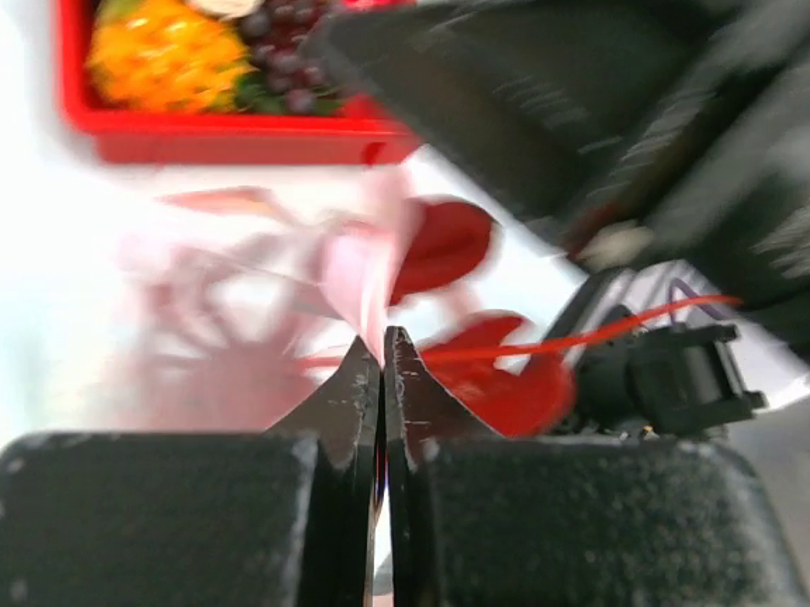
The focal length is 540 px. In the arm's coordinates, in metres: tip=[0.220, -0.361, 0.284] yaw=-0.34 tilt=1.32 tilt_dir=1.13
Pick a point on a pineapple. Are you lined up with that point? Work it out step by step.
Pineapple: at (161, 58)
Going straight down, the gripper lands at: (242, 442)
Gap right in the image ≈ -0.089 m
Gap up in the image ≈ 0.223 m
Image right, in the arm's axes = (cos(yaw), sin(yaw)) = (cos(-0.34), sin(-0.34)) = (0.943, -0.333)
Image up, in the arm's axes = (-sin(yaw), cos(yaw)) = (0.333, 0.943)
Move = gap right × image right + gap up × image up = -0.089 × (0.943, -0.333) + 0.223 × (0.333, 0.943) = (-0.010, 0.240) m
Target = tip + move = (0.220, -0.361) + (-0.010, 0.240) = (0.210, -0.121) m
Length of the move = √((-0.010)² + 0.240²) = 0.240 m
Lined up (within 0.02 m)? 0.240 ≥ 0.02, so no
